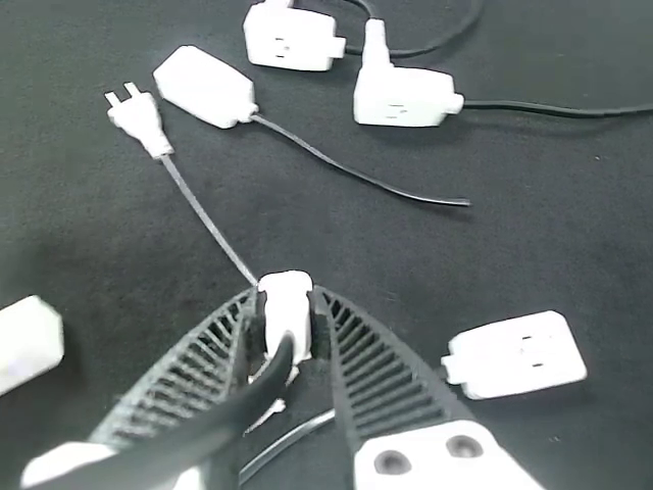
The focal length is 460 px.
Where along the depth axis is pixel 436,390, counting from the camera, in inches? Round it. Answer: 4 inches
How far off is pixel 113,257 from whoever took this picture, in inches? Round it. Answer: 9 inches
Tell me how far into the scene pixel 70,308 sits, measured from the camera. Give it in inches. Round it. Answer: 9 inches
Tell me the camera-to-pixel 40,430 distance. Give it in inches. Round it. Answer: 8 inches
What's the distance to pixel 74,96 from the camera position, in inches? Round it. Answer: 11 inches
